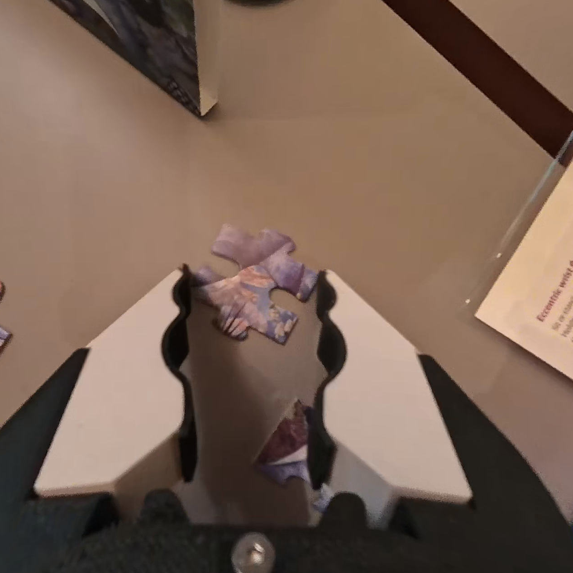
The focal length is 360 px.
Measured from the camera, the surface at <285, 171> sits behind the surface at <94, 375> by 8.3 centimeters.
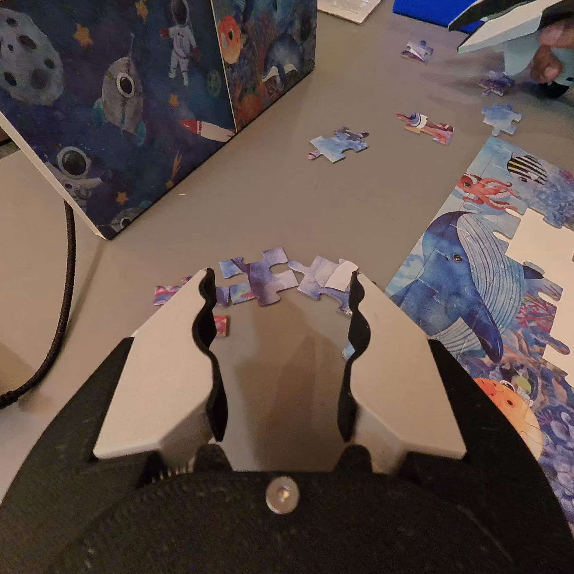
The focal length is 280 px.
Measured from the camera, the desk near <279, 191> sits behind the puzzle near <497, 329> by 4.7 centimeters.
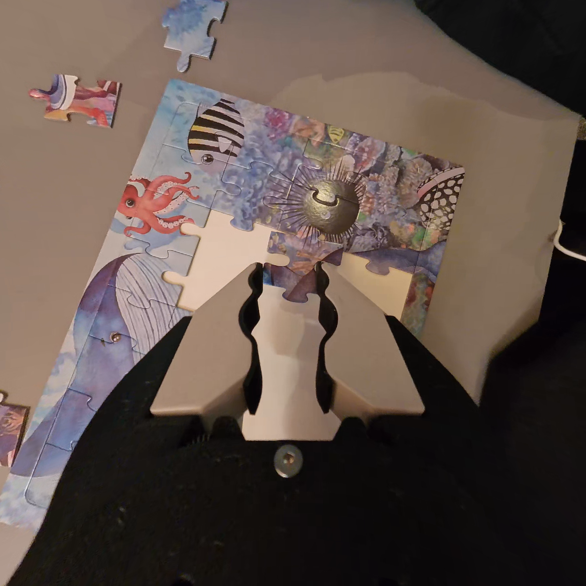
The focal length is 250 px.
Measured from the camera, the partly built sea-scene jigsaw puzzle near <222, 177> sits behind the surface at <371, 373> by 9.5 centimeters.
